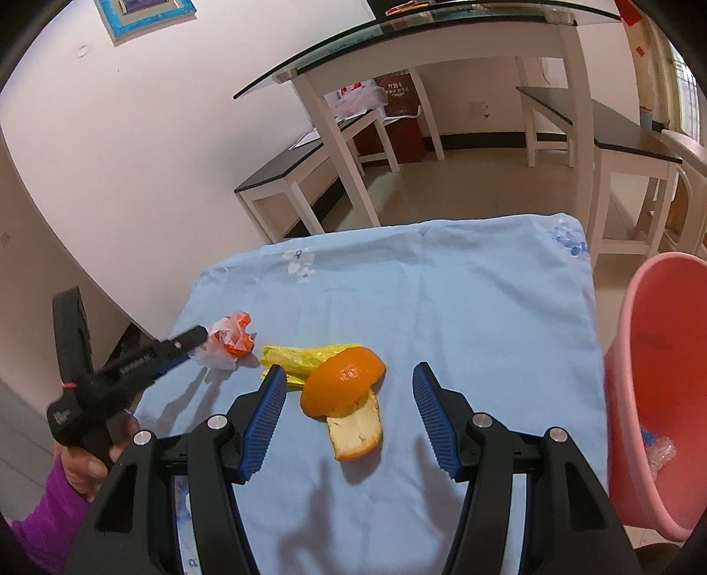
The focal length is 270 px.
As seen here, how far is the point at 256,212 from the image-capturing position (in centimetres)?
106.9

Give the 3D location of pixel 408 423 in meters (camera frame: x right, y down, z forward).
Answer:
(0.038, 0.082, 0.166)

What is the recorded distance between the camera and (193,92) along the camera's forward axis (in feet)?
2.316

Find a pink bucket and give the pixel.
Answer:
[653, 398]

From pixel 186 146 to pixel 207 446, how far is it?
3.627 ft

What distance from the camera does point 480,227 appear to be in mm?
233

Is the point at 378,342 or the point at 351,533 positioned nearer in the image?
the point at 351,533

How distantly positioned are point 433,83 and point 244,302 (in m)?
1.686

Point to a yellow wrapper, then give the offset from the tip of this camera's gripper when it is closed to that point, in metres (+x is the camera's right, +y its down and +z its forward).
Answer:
(305, 358), offset (-0.038, 0.010, 0.081)

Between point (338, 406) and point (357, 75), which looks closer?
point (338, 406)

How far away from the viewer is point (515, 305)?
0.184 metres

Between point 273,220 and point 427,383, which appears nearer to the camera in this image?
point 427,383

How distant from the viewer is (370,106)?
1.247 metres

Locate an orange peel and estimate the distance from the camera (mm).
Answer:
(347,396), 179 mm

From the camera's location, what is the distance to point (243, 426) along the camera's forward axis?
0.077 m

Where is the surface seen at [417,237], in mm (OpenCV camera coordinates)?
(66, -63, 262)

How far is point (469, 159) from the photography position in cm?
134.5

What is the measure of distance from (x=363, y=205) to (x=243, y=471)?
75.6 cm

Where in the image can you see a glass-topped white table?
(442, 40)

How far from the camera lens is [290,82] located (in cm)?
110.2

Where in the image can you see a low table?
(442,288)

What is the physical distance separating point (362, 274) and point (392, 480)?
0.194 m
